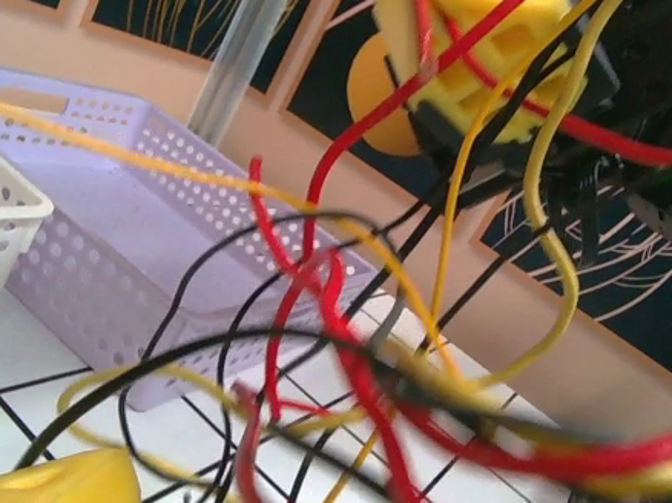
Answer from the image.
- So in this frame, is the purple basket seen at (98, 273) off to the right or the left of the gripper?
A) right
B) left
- B
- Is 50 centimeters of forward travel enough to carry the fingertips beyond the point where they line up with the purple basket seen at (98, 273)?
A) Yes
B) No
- A
